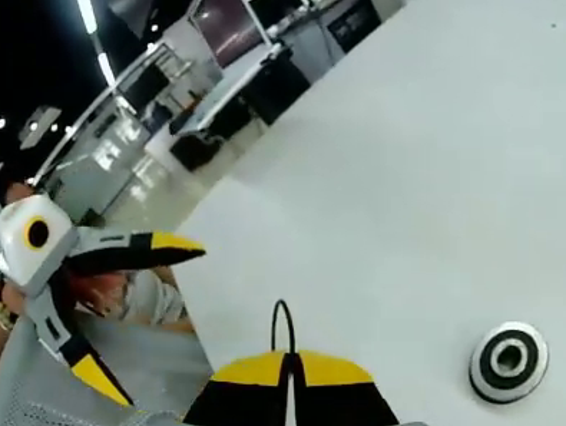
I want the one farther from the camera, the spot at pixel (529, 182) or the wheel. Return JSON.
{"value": "spot at pixel (529, 182)"}
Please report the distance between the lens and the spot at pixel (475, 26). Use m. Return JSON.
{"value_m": 0.36}
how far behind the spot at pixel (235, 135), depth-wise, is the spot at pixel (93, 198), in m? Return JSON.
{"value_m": 0.89}
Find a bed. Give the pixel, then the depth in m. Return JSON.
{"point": null, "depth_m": null}
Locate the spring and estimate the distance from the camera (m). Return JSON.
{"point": null, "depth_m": null}
